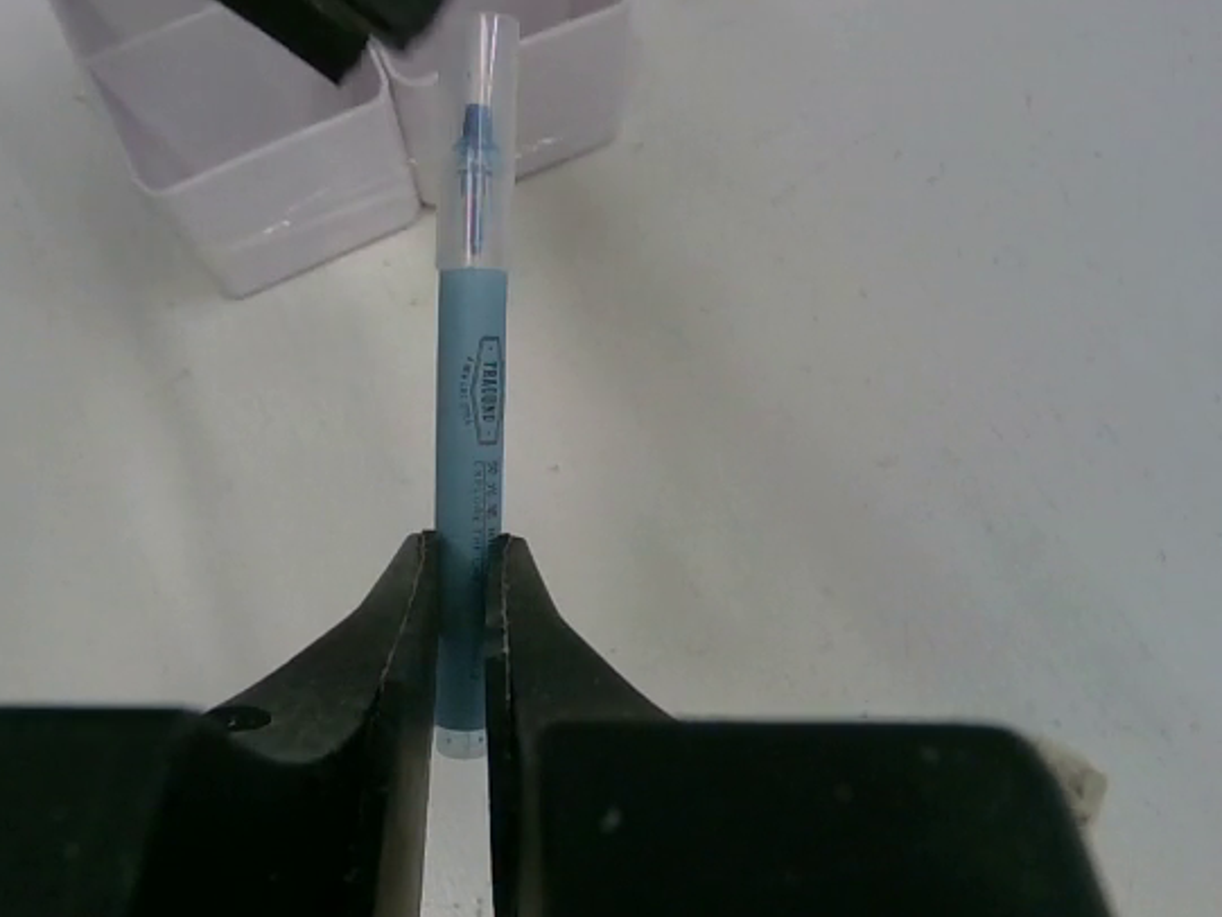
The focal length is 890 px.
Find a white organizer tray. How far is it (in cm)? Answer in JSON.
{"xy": [276, 166], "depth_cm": 31.3}
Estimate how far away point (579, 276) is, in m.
0.358
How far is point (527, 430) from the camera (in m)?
0.334
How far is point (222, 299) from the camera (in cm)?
37.1
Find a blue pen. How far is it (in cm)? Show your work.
Pixel: (473, 211)
Opposite edges: (455, 755), (483, 17)
Apparent span = sqrt((483 - 455)**2 + (755 - 17)**2) = 739 px
Actual span ~ 12.2 cm
Depth = focal length * actual span / apparent span = 890 * 12.2 / 739 = 14.7 cm
